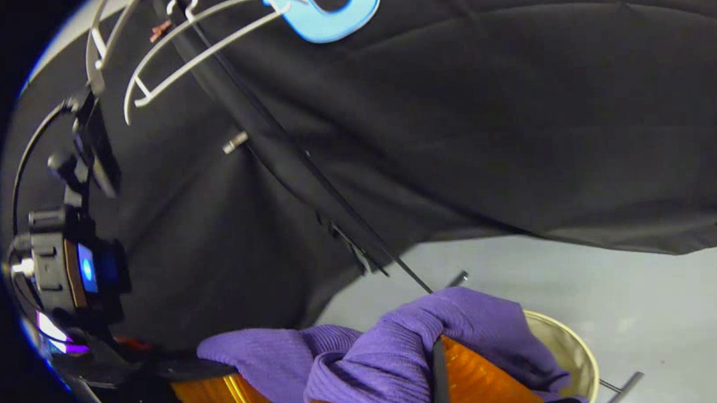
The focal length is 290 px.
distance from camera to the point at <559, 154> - 52.7 cm.
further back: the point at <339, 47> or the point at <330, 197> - The point at <330, 197>.
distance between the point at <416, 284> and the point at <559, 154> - 78.1 cm.
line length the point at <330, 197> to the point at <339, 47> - 65.3 cm.
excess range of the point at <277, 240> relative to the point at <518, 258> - 31.7 cm.
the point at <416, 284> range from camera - 107.0 cm.
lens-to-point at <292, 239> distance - 121.2 cm.
